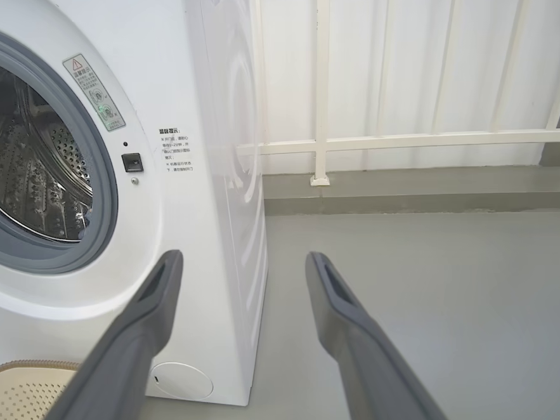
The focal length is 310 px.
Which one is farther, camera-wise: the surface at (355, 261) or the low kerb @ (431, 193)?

The low kerb @ (431, 193).

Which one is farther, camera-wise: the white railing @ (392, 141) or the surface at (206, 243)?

The white railing @ (392, 141).

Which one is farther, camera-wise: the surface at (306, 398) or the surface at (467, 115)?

The surface at (467, 115).

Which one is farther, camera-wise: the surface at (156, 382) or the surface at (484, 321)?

The surface at (484, 321).

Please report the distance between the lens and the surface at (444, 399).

54.5 cm.

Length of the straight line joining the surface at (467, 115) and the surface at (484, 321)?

67.6 cm.

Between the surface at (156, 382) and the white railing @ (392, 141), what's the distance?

93.5 cm.

